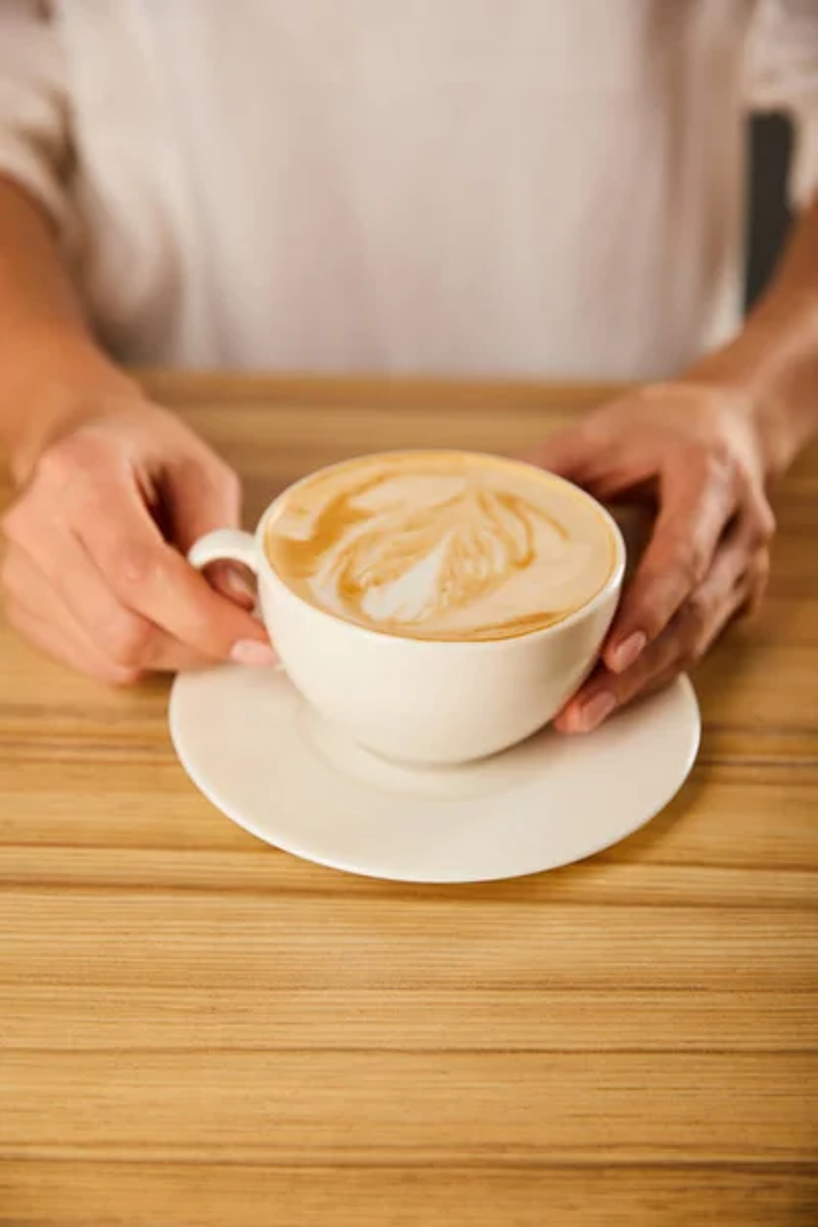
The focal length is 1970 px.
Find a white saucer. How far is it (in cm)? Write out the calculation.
Location: (432, 802)
Endpoints: (183, 765), (669, 798)
Apparent size = sqrt((669 - 183)^2 + (798 - 765)^2) = 487 px
True size ≈ 14.4 cm
Depth = focal length * true size / apparent size = 1970 * 14.4 / 487 = 58.3 cm
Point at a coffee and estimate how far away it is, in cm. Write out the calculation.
Location: (440, 547)
Endpoints: (264, 538), (616, 555)
Apparent size = sqrt((616 - 264)^2 + (555 - 538)^2) = 352 px
True size ≈ 10.7 cm
Depth = focal length * true size / apparent size = 1970 * 10.7 / 352 = 59.9 cm
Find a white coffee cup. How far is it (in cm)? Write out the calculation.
Location: (424, 671)
Endpoints: (191, 561), (575, 688)
Apparent size = sqrt((575 - 191)^2 + (688 - 561)^2) = 404 px
True size ≈ 11.5 cm
Depth = focal length * true size / apparent size = 1970 * 11.5 / 404 = 56.1 cm
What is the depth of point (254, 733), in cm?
60.2
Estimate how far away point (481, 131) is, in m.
0.89
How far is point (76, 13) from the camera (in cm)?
83.3
